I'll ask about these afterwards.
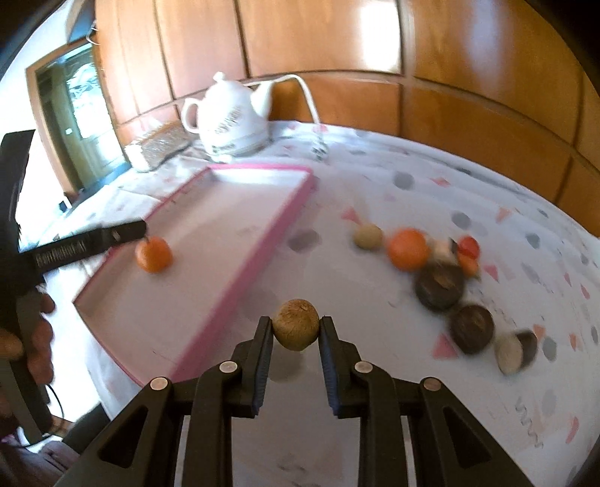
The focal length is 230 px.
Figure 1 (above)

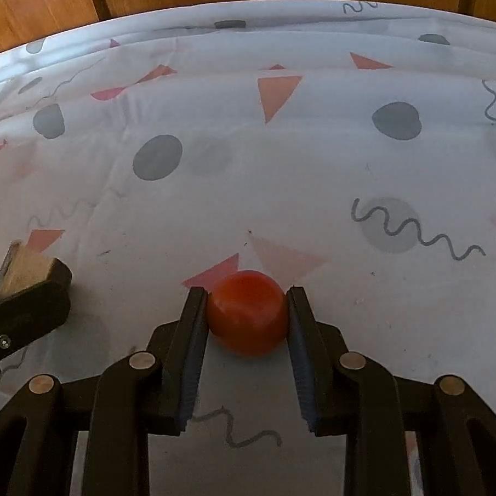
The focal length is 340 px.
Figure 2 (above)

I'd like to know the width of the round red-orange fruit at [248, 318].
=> 2.8 centimeters
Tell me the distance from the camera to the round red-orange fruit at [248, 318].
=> 10.5 centimeters
